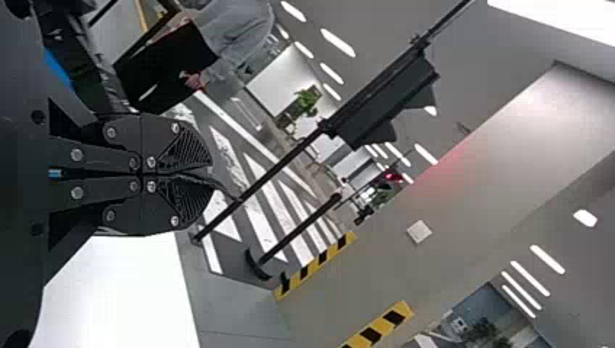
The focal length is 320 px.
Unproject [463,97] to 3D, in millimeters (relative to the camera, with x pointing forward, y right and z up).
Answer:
(3879, 1867, 925)

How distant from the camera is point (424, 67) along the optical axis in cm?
193.6

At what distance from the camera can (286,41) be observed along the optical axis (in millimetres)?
7645

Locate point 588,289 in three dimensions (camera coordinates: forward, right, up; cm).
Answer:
(482.9, 425.3, -180.4)

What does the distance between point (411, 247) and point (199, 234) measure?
4.662 feet

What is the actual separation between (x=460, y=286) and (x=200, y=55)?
2.35 metres

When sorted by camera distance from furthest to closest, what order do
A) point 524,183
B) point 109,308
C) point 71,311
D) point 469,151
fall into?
1. point 469,151
2. point 524,183
3. point 109,308
4. point 71,311

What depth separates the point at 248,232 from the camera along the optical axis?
297.1 cm

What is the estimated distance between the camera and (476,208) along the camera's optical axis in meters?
2.04

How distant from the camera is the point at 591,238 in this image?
361.3cm

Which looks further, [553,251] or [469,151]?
[553,251]

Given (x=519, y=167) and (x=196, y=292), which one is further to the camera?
(x=519, y=167)

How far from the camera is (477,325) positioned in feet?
31.87

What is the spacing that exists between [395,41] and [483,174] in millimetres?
3066

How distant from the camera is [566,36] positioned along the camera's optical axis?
2024 mm

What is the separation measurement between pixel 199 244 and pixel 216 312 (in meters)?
0.51

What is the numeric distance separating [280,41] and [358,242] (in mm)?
6461

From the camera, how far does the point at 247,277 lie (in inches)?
91.92

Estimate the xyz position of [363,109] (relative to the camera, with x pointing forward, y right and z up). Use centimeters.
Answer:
(199.2, 32.2, 39.9)

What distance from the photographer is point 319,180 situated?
9.57 m

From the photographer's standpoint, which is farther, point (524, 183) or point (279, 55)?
point (279, 55)

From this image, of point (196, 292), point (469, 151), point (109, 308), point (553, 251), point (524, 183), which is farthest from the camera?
point (553, 251)

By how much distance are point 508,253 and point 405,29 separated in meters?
3.04
